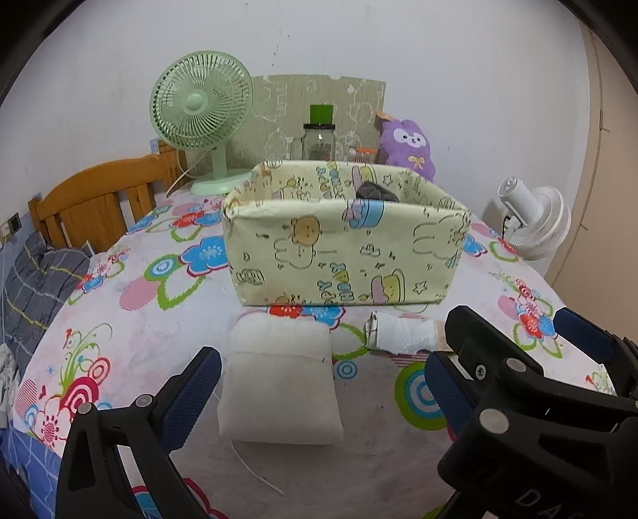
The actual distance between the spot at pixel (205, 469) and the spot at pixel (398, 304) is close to 20.6 centimeters.
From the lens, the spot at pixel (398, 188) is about 29.4 centimeters away.
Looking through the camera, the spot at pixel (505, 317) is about 20.9 centimeters away.
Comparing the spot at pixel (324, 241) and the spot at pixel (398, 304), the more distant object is the spot at pixel (398, 304).
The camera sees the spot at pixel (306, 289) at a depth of 20.1 centimeters.
